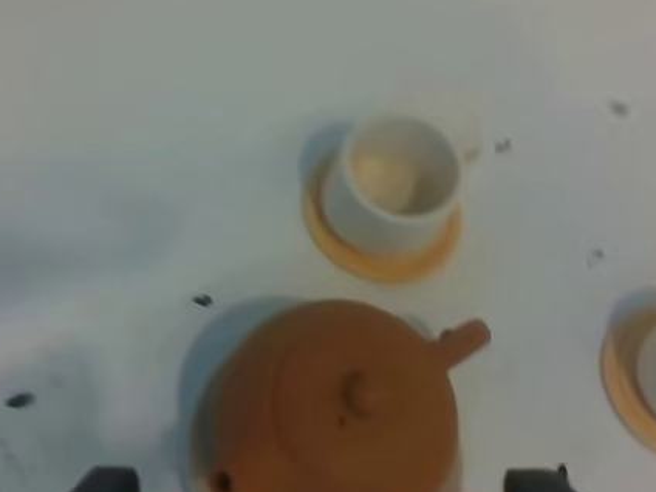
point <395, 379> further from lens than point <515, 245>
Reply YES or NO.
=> NO
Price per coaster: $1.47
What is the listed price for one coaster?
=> The listed price is $1.47 per coaster.
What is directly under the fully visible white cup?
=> A round tan-orange coaster is under the cup.
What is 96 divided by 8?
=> 96 divided by 8 is 12.
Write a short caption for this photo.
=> A reddish-brown teapot and pale cups on round coasters, seen from above on a light surface.
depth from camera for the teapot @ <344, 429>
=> ~0.301 m
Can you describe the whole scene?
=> The view looks down on a pale surface with a round reddish-brown teapot near the bottom and a white cup on a tan-orange coaster above it. Another cup and coaster are partly cut off at the right edge. Small dark bits are scattered around, and two dark gripper tips show at the bottom edge.
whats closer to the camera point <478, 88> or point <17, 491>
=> Point <17, 491>
